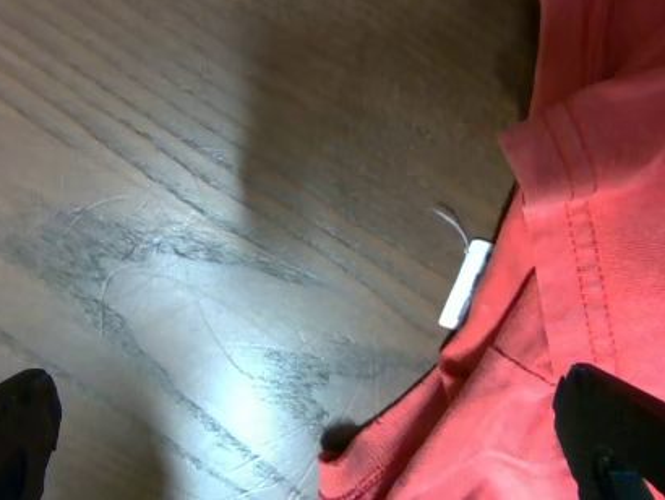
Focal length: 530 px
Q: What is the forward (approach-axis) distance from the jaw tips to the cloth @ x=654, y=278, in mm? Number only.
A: 51
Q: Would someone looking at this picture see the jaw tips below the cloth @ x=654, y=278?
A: yes
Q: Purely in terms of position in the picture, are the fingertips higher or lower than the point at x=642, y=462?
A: higher
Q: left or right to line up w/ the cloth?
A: right
